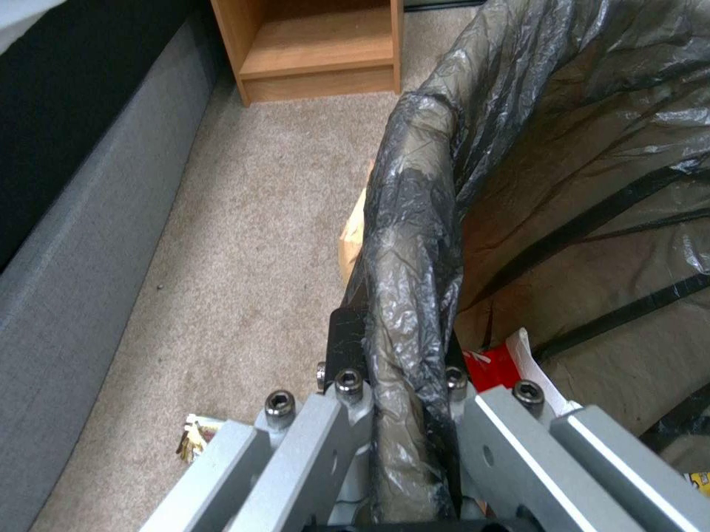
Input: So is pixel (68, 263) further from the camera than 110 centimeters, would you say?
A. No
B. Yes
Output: A
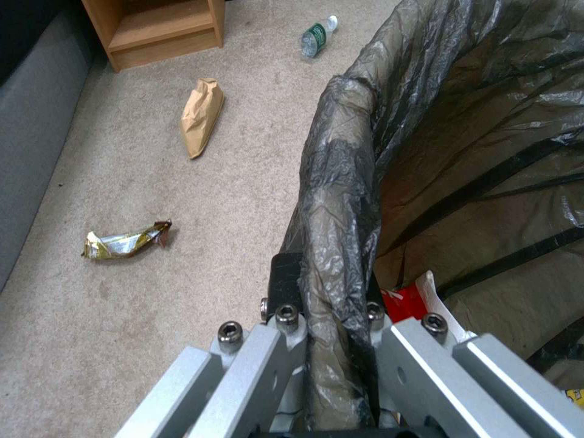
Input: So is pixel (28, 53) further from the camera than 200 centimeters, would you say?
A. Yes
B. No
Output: B
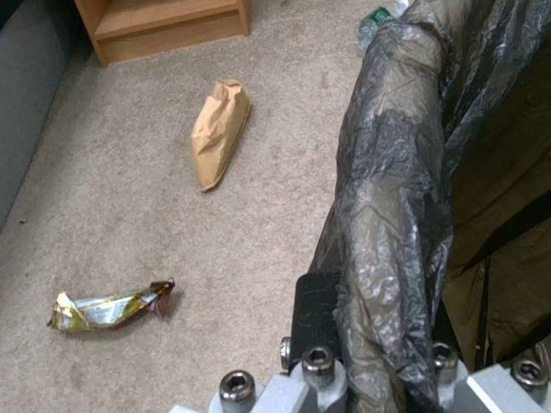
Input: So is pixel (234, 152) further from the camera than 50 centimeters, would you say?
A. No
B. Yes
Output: B
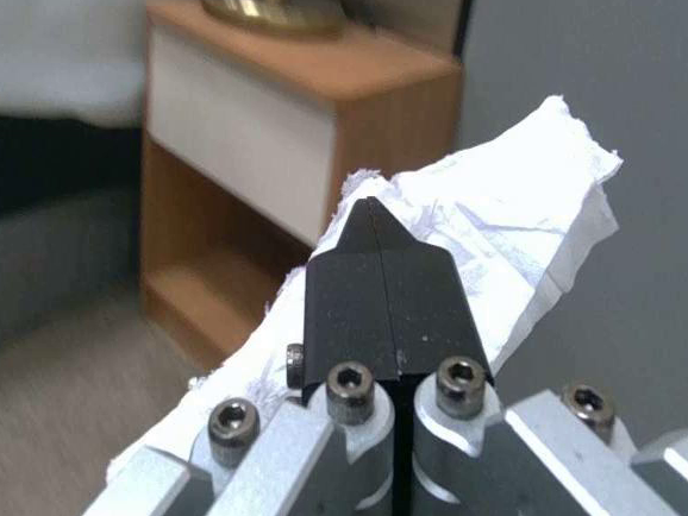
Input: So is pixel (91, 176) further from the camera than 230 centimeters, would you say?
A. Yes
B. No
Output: B
